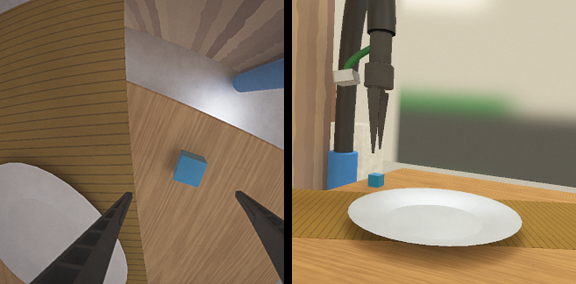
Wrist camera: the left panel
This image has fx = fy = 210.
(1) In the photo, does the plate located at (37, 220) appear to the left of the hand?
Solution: Yes.
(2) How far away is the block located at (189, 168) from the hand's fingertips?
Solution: 5.0 cm from the fingertips.
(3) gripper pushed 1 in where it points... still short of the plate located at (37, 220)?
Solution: Yes.
